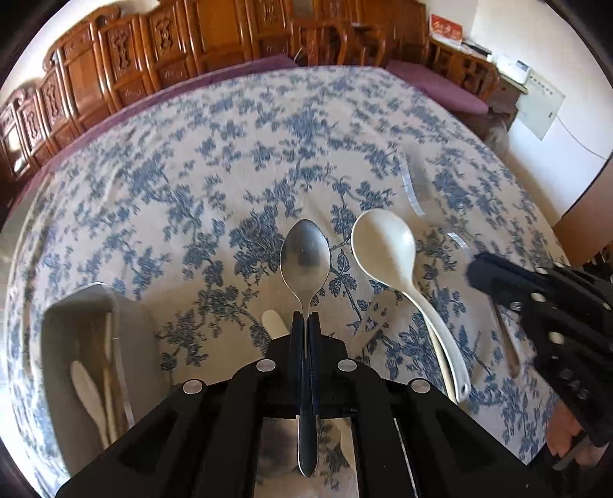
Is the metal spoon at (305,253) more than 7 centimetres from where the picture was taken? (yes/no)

yes

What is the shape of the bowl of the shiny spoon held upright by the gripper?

The bowl of the spoon is oval.

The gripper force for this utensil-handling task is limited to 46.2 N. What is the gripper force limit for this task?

46.2 N

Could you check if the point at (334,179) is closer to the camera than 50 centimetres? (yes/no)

yes

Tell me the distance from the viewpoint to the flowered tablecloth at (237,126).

~29.1 centimetres

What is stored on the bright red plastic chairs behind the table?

The seating behind the table is not bright red plastic; it is brown carved wood.

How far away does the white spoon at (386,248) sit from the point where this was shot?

~18.1 centimetres

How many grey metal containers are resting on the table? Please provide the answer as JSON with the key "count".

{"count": 1}

